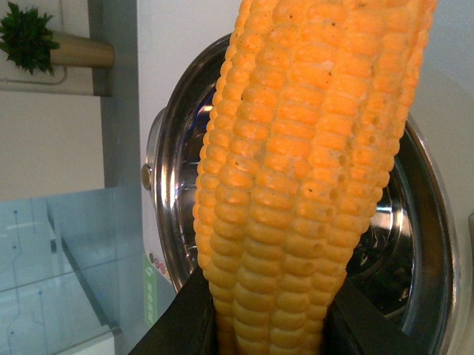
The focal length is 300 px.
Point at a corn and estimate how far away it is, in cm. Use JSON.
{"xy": [311, 169], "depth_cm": 6.2}
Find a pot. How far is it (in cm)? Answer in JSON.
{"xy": [168, 169], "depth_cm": 29.4}
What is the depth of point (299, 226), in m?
0.06
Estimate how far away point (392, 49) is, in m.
0.06
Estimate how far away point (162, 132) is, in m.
0.28
